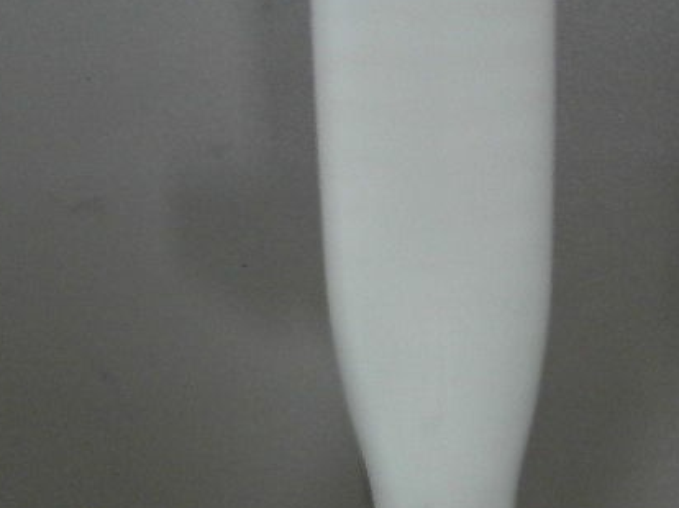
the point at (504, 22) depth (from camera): 0.107 metres
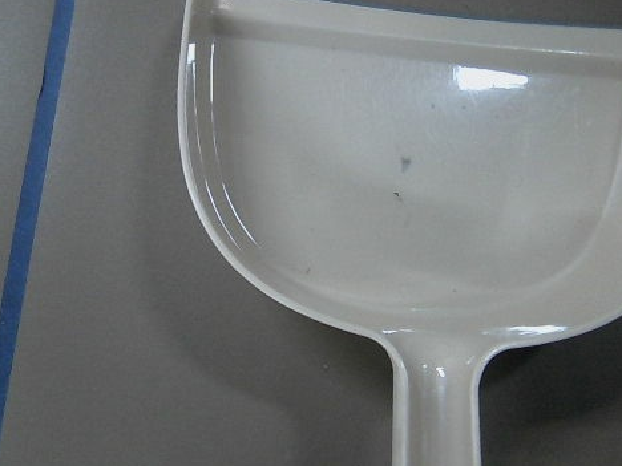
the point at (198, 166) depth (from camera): 0.279 metres
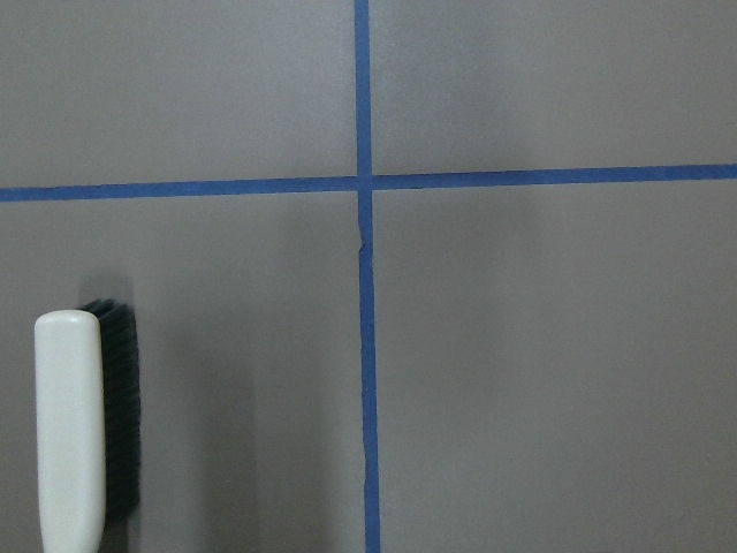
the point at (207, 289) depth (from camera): 0.370 metres
